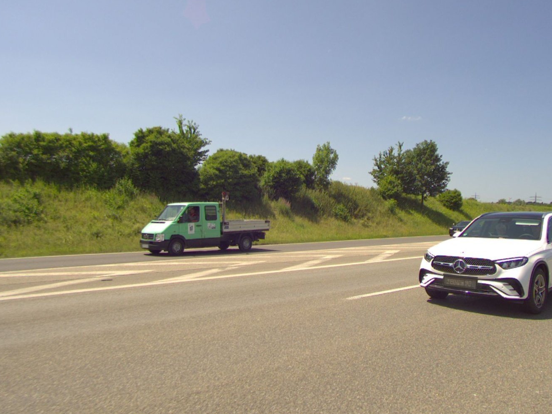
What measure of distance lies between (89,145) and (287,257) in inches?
690

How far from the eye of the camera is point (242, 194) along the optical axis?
110ft

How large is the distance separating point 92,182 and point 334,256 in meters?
17.3

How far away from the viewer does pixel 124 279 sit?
9654mm

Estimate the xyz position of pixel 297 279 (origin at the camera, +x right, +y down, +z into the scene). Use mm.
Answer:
(511, 1667, 9821)

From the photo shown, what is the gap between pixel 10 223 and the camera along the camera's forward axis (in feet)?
64.5

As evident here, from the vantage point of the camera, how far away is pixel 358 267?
12.4 metres

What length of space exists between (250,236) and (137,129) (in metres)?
14.8

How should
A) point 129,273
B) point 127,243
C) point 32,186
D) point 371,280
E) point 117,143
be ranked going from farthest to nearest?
point 117,143
point 32,186
point 127,243
point 129,273
point 371,280

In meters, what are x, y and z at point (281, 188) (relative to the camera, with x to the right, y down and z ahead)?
(0.50, -1.53, 35.34)

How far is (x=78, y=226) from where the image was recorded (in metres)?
21.4

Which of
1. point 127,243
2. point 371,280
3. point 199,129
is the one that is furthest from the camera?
point 199,129

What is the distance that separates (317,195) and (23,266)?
27728 millimetres

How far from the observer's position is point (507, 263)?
655cm

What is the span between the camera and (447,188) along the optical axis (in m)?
52.0

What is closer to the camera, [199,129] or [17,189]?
[17,189]

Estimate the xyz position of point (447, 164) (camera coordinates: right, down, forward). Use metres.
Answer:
(21.63, -5.15, 52.16)

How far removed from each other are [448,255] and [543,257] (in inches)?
55.3

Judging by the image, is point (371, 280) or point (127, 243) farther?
point (127, 243)

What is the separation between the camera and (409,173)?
51.0 m

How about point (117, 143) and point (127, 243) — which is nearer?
point (127, 243)

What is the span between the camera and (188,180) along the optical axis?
30.7 metres

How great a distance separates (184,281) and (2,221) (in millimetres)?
14598
